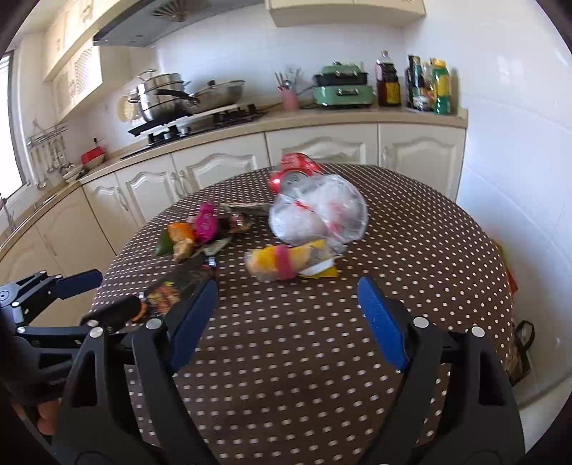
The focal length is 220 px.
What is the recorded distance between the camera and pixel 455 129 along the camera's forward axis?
633mm

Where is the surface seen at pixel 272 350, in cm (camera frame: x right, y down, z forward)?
(-1.2, 10.0, 14.9)

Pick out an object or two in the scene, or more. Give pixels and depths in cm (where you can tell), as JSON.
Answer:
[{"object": "pink band", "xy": [282, 263]}, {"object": "counter", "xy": [321, 118], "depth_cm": 69.4}, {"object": "white tiled wall", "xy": [518, 142]}, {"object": "crumpled clear plastic bag", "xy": [317, 211]}, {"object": "brown dotted cloth", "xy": [429, 250], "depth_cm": 21.2}, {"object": "green appliance", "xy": [343, 89], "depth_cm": 72.9}]

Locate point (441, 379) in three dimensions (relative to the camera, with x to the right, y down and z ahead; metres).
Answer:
(0.110, 0.115, 0.097)

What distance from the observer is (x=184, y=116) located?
105.2 centimetres

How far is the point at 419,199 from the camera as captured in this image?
1.003 ft

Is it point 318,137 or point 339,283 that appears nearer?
point 339,283

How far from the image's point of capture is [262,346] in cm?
15.2

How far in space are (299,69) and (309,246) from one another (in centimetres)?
120.5

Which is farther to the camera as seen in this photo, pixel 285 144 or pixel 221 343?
pixel 285 144

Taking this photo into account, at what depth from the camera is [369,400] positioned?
10.1 cm

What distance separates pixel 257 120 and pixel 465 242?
0.791 m

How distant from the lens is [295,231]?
0.243m

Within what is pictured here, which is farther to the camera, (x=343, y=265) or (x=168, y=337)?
(x=343, y=265)

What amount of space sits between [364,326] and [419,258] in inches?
4.16

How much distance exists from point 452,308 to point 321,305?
12.3 cm

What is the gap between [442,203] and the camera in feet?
0.940

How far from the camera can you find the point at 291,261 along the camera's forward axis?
20.4 cm
